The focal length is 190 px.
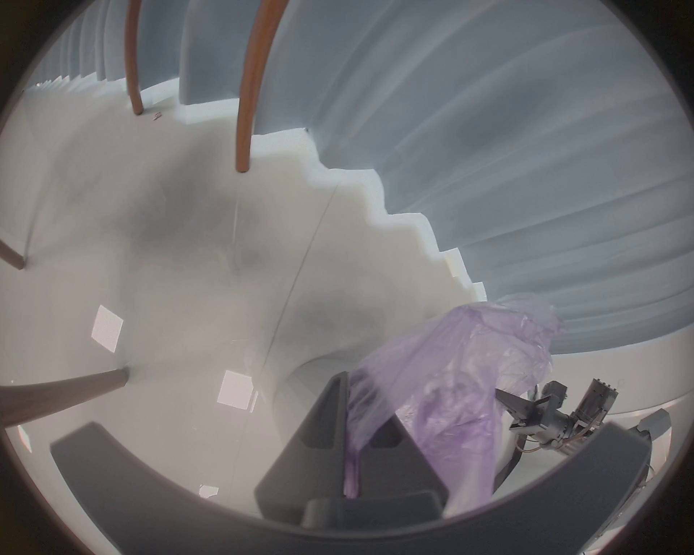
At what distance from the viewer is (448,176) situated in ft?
1.057

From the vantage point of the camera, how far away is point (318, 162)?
1.341 feet

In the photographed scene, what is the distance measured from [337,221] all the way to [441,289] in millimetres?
399

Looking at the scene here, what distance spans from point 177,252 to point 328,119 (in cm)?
36.4

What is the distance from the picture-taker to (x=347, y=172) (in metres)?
0.448

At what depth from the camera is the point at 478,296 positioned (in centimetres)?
71.7

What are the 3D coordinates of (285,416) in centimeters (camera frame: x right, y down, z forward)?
(-10.7, 24.1, 27.3)

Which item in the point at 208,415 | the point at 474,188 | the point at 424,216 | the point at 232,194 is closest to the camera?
the point at 208,415

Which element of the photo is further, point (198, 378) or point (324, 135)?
point (324, 135)

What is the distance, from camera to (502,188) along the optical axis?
32.4cm

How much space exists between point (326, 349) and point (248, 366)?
14.3cm

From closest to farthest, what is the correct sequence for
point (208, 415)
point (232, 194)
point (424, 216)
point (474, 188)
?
point (208, 415) < point (232, 194) < point (474, 188) < point (424, 216)

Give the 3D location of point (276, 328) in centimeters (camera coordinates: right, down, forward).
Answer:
(-12.0, 8.5, 29.9)

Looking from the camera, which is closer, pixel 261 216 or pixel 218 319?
pixel 218 319

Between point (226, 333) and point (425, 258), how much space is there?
1.784 ft

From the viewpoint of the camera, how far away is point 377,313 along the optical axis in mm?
415

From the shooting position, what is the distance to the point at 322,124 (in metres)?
0.315

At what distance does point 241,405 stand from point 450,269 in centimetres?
70.3

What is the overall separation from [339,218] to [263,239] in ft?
0.579

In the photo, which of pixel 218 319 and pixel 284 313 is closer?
pixel 218 319

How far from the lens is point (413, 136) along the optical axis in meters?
0.321

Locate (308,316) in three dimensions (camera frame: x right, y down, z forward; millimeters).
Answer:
(-69, 69, 332)

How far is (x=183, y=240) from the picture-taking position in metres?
0.241
